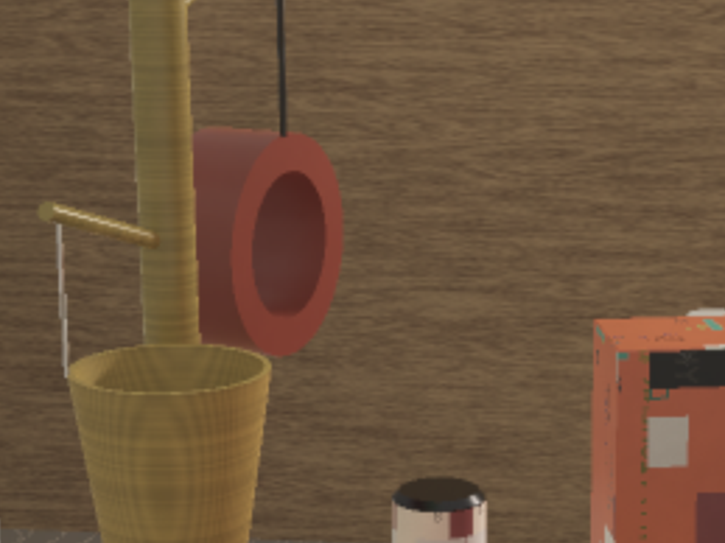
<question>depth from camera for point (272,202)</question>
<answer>112.7 centimeters.</answer>
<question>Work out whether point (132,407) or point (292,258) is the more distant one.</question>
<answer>Point (292,258).</answer>
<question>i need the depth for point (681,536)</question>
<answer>83.4 centimeters.</answer>
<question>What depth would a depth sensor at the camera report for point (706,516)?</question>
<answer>83.3 centimeters.</answer>
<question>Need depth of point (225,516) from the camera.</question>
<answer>91.5 centimeters.</answer>
